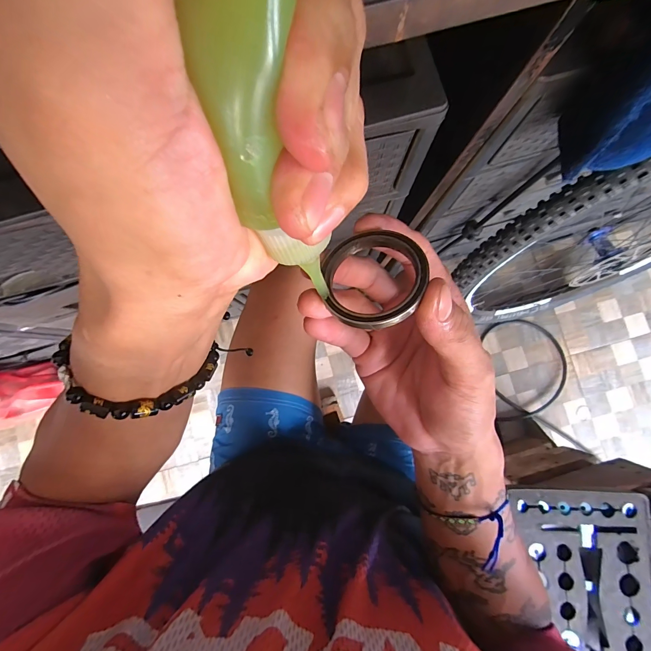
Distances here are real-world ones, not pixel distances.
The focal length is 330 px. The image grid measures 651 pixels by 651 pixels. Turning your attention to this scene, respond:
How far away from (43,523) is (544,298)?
1.179m

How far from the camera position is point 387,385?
219 millimetres

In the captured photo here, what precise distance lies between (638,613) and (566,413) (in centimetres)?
55.8

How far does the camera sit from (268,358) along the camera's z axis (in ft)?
1.644

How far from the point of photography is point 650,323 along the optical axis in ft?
3.366

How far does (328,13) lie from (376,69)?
0.331 metres

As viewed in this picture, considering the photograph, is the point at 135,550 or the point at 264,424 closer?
the point at 135,550

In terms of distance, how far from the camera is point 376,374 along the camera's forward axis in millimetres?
221

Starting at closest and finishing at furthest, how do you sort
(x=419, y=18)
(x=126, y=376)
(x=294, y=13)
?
(x=294, y=13) → (x=126, y=376) → (x=419, y=18)

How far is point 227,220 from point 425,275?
0.092 metres

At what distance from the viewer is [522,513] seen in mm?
568

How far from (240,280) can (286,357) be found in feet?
1.294

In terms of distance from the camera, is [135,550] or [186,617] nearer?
[186,617]

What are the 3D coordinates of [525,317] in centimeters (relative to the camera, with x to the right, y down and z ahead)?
(62.9, -2.4, 104.0)

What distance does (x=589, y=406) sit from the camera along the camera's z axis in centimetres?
103.1

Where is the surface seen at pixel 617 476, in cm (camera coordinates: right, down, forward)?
(58.3, 30.0, 65.7)

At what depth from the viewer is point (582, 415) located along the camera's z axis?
3.340 ft

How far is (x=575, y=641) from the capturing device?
53.6 cm

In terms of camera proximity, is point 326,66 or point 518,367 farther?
point 518,367

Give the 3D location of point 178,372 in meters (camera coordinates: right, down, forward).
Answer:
(-0.075, 0.024, 0.169)

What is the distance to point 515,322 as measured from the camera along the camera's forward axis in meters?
1.051

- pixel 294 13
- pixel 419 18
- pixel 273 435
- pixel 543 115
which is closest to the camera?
pixel 294 13

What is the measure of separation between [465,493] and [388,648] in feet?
0.342
